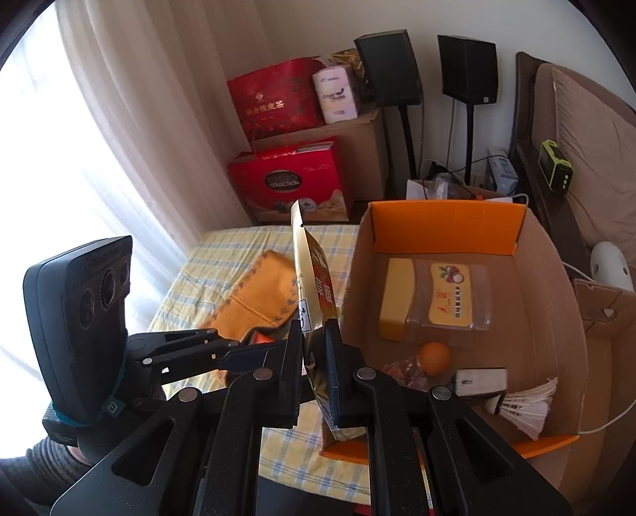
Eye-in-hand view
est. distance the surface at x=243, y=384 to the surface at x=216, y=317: 32.5 cm
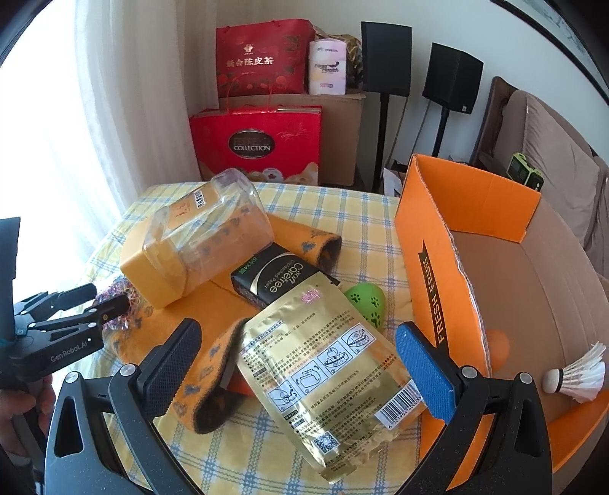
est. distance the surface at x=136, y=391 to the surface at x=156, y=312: 14.5 cm
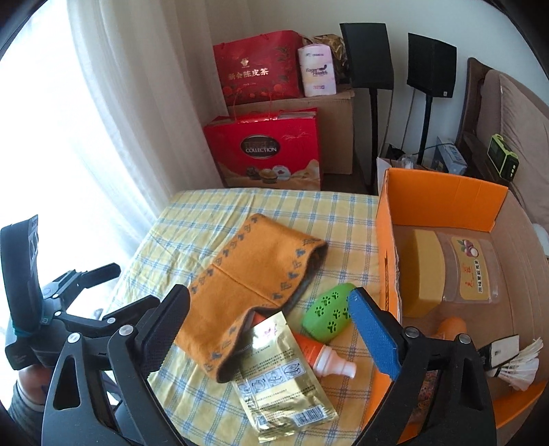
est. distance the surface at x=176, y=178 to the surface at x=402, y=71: 90.0 cm
